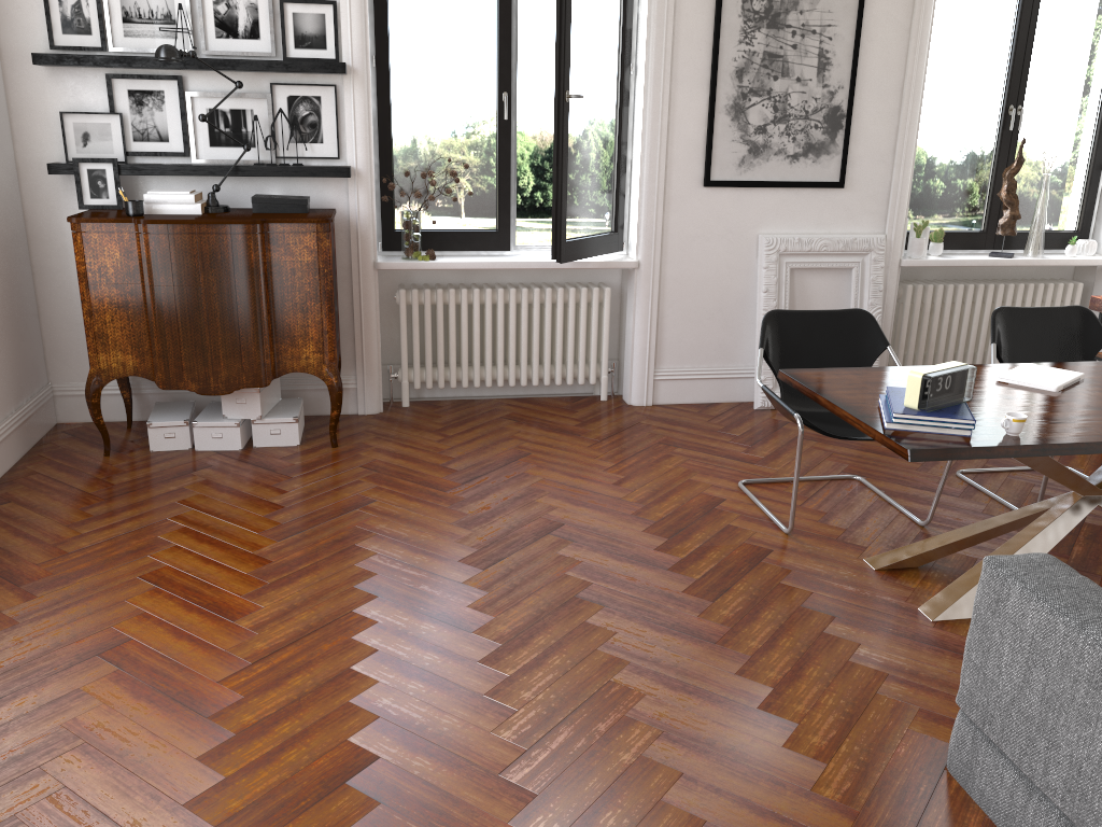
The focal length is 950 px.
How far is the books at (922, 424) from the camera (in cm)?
323.6
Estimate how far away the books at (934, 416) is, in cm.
321.4
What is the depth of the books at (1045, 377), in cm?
377.7
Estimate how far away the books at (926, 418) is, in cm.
321.9
